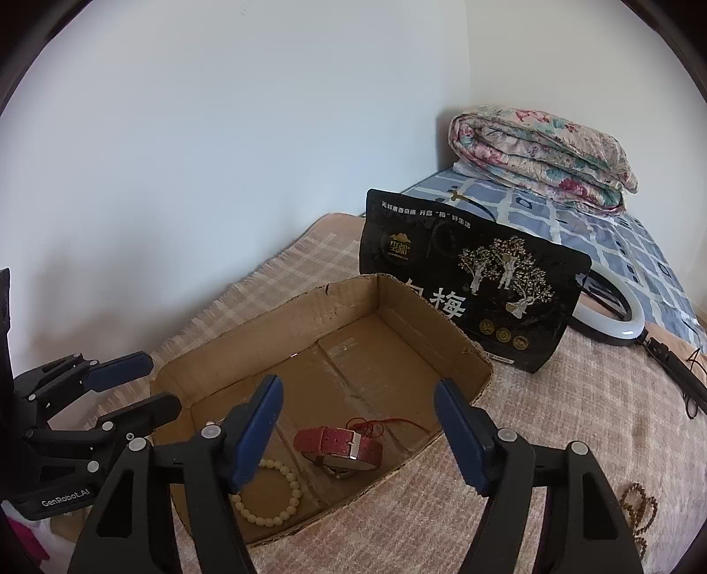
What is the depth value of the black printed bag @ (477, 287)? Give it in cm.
~24.8 centimeters

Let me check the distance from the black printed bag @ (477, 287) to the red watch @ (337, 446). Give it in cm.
~19.2 centimeters

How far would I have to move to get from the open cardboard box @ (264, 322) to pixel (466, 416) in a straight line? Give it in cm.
~20.8 centimeters

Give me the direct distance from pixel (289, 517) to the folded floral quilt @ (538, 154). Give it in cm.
~109.9 centimeters

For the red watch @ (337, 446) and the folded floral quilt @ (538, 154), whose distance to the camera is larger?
the folded floral quilt

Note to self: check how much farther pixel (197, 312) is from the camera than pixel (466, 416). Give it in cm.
~27.9 centimeters

